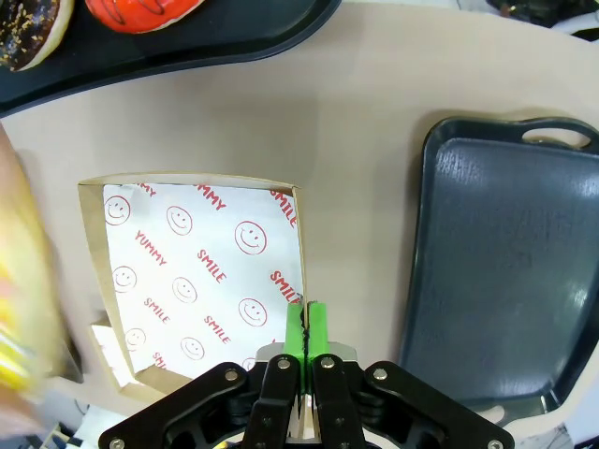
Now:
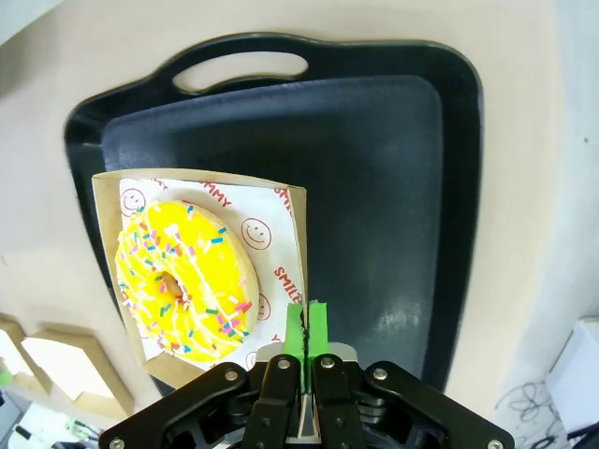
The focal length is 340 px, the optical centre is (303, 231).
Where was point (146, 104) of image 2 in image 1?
[492, 138]
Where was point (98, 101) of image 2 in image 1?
[467, 124]
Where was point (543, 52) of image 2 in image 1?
out of view
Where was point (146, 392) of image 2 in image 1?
hidden
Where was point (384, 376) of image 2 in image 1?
on the gripper
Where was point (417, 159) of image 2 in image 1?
out of view
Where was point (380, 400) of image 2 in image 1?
on the gripper
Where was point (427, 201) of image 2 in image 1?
out of view
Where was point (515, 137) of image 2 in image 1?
out of view
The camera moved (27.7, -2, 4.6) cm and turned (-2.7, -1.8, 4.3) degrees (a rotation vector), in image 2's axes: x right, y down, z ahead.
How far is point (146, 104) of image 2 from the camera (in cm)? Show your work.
Same point in image 1: (492, 138)
Lens distortion: too large to triangulate
Estimated depth ≈ 20.6 cm
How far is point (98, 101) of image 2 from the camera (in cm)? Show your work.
Same point in image 1: (467, 124)
Lens distortion: too large to triangulate
Estimated depth ≈ 19.3 cm
